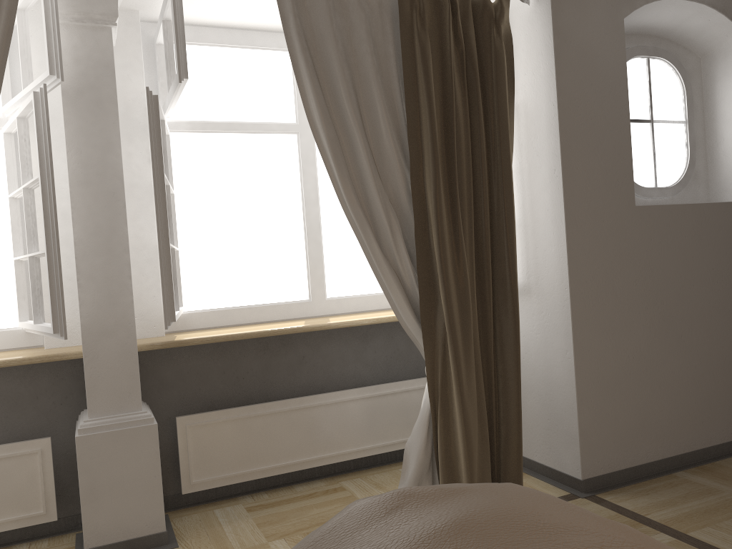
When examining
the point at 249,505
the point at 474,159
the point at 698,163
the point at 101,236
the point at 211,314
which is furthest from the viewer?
the point at 698,163

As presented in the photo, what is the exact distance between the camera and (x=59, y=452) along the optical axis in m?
2.76

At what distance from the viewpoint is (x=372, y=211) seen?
2598 millimetres

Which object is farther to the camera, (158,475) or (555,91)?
(555,91)

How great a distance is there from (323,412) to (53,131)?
1.78 metres

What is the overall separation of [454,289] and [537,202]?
664mm

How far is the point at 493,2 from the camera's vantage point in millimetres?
2785

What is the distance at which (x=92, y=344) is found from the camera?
2482 mm

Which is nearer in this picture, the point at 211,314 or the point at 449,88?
the point at 449,88

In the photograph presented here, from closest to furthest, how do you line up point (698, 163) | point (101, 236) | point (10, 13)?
point (10, 13) → point (101, 236) → point (698, 163)

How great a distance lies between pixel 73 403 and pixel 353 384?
1.33 m

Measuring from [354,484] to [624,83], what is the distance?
226 centimetres

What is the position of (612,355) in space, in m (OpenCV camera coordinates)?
(1.10, 0.36, 2.84)

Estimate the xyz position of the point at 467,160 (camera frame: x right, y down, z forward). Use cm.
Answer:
(43, -49, 271)

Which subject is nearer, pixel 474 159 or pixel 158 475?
pixel 158 475

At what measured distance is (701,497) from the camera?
104 inches

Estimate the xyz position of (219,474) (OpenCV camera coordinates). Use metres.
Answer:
(-0.67, 0.92, 2.93)

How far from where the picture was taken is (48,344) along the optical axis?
9.01ft

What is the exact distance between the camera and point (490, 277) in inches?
107

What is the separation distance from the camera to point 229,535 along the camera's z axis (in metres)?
2.60

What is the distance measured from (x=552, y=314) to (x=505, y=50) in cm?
118

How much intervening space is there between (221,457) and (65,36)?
189 centimetres

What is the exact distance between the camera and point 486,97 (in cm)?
273
